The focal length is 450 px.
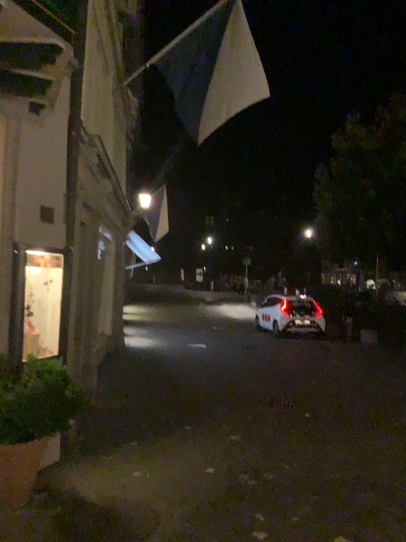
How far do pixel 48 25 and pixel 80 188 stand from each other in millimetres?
2044

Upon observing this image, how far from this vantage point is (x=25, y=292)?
3.83m

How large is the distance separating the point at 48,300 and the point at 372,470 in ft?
11.1

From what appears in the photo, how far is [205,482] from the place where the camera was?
3.84 metres

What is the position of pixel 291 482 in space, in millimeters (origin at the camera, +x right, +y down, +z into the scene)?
(772, 1872, 3910)

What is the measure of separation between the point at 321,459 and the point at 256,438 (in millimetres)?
774

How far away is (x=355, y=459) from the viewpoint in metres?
4.46

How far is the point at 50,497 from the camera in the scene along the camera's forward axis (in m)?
3.40

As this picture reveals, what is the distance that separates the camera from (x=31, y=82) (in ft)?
10.7

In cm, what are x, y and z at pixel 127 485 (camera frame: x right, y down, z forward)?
(-62, 180, 373)

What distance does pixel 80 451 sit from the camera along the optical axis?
4445 mm

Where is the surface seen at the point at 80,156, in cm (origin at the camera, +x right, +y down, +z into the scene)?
(-120, -107, 449)

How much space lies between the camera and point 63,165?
412cm

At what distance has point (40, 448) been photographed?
325 cm

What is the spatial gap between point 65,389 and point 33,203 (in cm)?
159

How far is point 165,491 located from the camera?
12.0 feet
